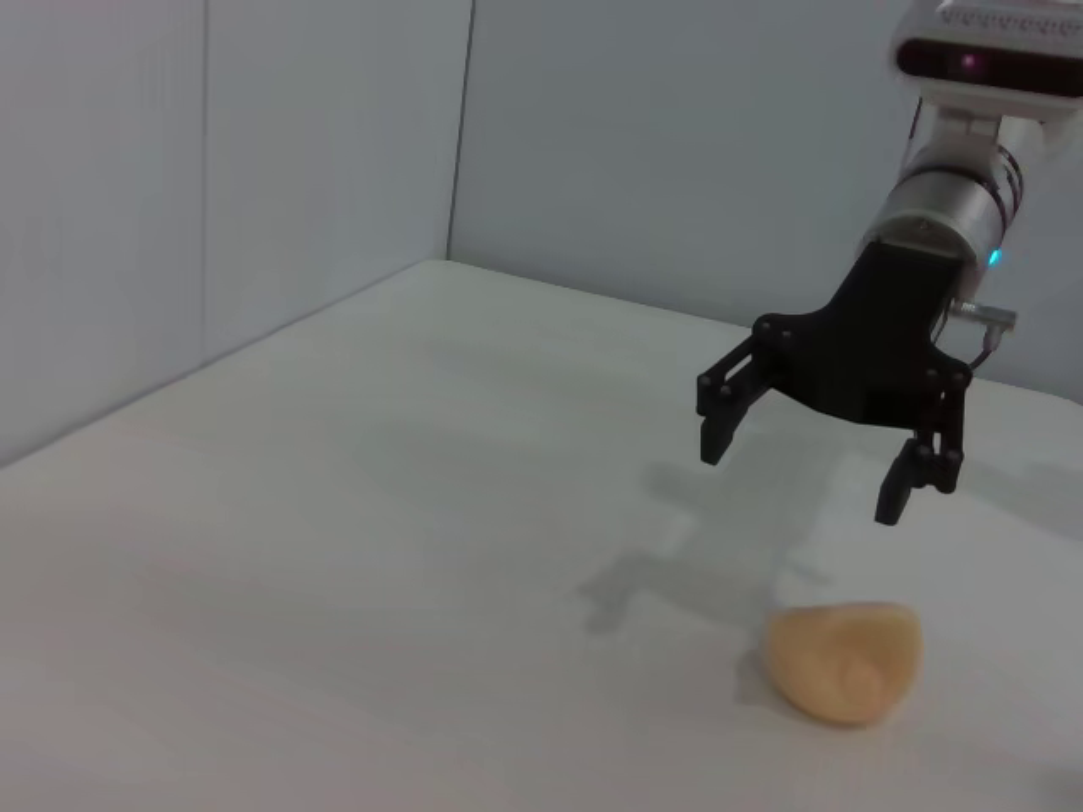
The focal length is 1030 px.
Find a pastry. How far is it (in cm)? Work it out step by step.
Position in the image: (845, 662)
Opposite edges: (764, 664), (921, 664)
Size in the image = 921 − 764 = 157 px
Real size ≈ 6.5 cm
Distance = focal length × real size ÷ size in the image = 1030 × 6.5 ÷ 157 = 42.6 cm
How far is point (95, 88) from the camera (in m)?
0.50
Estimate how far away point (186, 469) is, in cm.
53.6
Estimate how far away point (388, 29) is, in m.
0.76
